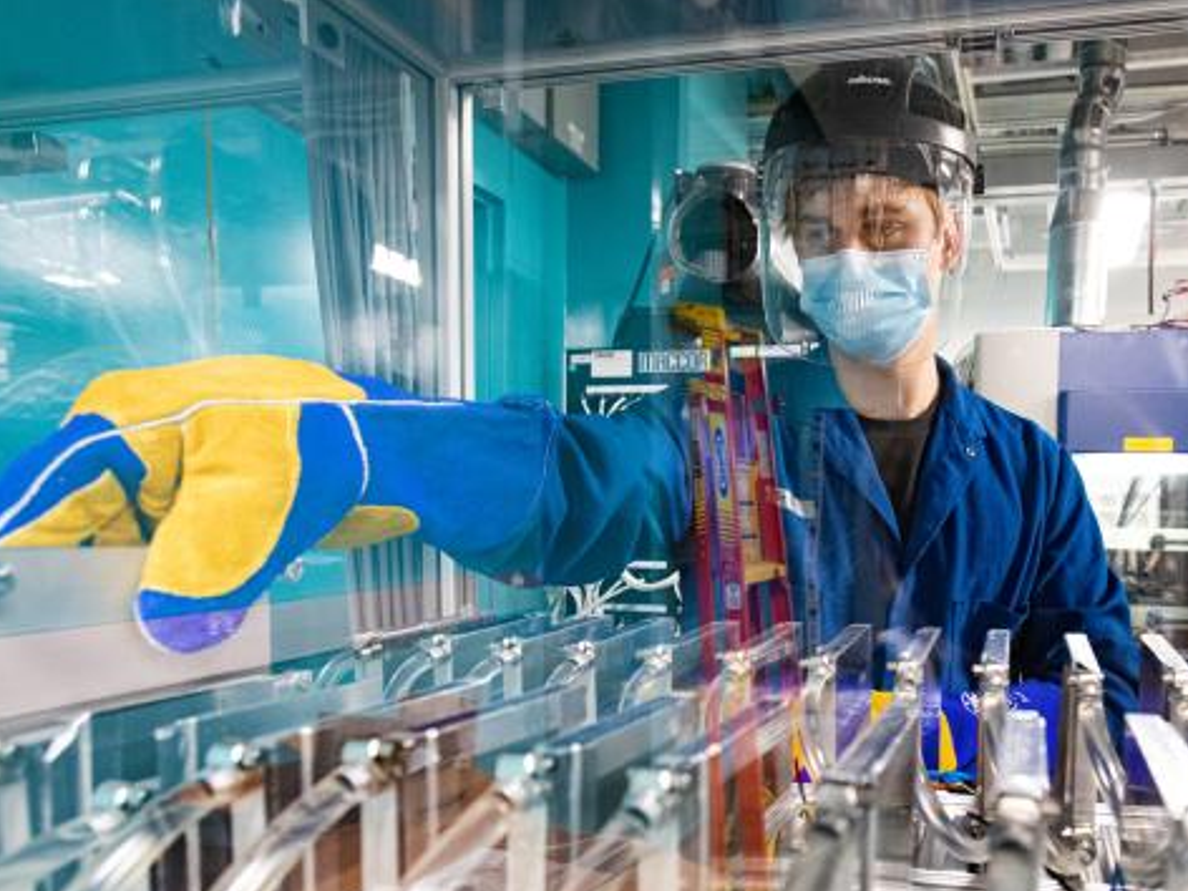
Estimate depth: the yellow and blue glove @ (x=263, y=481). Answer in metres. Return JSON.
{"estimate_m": 0.618}

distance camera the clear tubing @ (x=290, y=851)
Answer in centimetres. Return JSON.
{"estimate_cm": 41.9}

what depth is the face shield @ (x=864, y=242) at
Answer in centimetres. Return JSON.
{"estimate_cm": 94.1}

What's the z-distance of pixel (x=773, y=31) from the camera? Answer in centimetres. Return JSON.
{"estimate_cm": 92.3}

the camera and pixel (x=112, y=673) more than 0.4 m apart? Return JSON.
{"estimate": true}

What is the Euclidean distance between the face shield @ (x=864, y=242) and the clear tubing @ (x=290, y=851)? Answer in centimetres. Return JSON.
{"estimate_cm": 73.0}

